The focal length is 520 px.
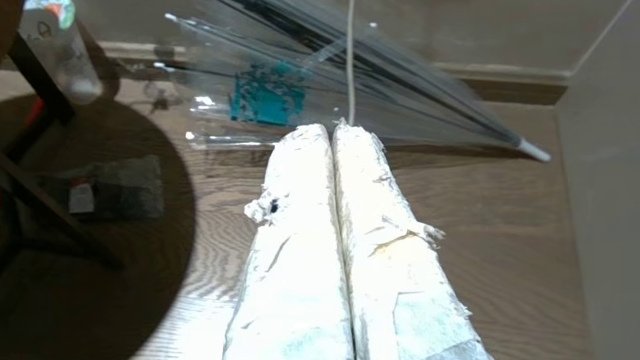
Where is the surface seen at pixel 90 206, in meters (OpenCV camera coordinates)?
(-0.344, 0.040, 0.759)

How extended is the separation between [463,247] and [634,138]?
25.8cm

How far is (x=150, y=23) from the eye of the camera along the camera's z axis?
0.770 m

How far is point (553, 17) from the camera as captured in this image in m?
0.720

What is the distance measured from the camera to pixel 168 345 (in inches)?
27.54

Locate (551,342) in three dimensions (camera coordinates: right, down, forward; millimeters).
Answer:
(310, 219, 725)

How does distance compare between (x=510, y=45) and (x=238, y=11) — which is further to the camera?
(x=510, y=45)

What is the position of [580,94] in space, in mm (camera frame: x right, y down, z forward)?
(383, -127, 797)

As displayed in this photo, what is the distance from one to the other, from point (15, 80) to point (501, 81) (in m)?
0.820

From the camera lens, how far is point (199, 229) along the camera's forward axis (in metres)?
0.766

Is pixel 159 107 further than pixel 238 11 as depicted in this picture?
Yes

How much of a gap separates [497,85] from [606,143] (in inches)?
7.75

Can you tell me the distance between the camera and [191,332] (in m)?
0.708

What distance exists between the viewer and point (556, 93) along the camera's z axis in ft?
2.812

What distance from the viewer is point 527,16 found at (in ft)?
2.372

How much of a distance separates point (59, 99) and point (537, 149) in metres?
0.746

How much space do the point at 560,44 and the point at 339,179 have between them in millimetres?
779

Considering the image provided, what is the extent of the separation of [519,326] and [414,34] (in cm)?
43.4

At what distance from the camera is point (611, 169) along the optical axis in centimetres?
69.9

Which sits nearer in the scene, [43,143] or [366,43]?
[366,43]

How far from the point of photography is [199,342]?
704 millimetres
